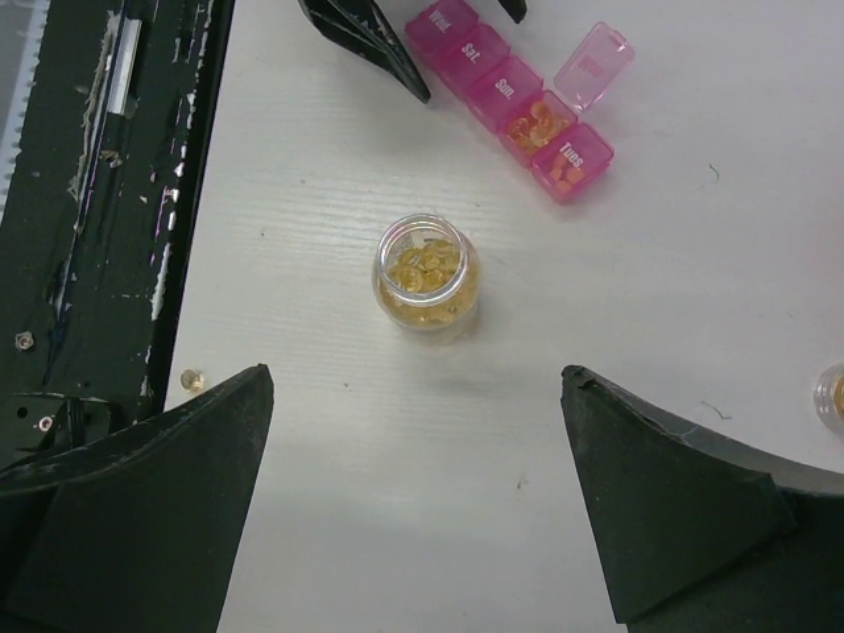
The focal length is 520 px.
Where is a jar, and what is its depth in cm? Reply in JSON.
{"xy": [831, 385], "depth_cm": 26.5}
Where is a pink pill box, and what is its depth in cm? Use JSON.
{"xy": [534, 121], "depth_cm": 28.6}
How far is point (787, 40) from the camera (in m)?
0.304
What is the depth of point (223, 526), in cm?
11.4
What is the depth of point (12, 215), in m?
0.323
